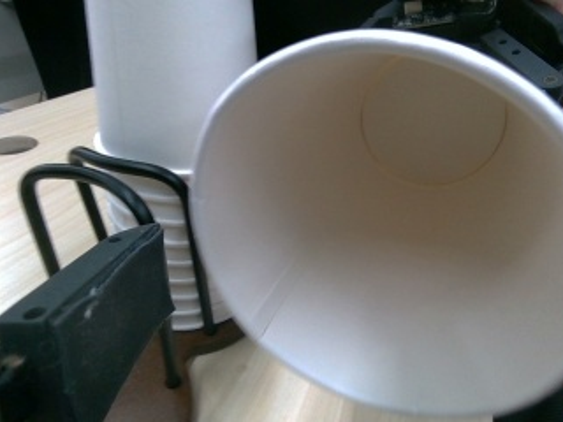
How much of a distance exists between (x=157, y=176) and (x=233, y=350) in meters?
0.130

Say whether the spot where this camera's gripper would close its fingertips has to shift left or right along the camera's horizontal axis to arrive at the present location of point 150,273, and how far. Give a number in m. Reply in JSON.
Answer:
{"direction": "left", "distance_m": 0.052}

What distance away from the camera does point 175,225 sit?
0.197m

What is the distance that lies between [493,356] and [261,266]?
0.054 meters

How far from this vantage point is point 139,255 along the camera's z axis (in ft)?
0.303

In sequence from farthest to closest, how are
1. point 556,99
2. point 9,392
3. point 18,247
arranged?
point 18,247, point 556,99, point 9,392

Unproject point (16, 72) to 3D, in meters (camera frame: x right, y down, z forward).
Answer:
(-1.031, -0.542, 1.584)

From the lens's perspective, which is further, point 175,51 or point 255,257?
point 175,51

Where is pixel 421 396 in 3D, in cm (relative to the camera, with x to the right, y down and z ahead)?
(3.1, 4.1, 8.2)

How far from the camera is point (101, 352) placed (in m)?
0.081

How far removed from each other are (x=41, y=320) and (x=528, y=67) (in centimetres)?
16.7

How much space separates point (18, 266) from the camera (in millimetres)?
298

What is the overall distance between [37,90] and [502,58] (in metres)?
1.939

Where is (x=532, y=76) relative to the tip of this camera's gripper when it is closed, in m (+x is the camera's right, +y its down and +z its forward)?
(0.071, -0.057, 0.018)

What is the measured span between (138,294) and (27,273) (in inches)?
9.95

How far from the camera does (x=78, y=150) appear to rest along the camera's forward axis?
187 mm

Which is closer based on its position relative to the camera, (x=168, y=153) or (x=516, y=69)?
(x=516, y=69)

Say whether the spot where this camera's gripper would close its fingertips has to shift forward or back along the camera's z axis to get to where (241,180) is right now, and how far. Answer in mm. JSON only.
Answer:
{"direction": "back", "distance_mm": 33}

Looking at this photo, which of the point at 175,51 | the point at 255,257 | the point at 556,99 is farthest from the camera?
the point at 175,51

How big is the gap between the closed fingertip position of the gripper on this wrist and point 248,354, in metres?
0.163

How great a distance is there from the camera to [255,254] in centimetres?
9.0

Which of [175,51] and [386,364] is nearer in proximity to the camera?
[386,364]

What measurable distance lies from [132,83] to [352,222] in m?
0.115

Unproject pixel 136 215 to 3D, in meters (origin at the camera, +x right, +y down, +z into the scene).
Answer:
(-0.057, 0.002, 0.156)

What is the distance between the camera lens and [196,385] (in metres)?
0.227

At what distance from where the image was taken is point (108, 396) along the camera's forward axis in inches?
3.26

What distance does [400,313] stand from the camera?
0.096 meters
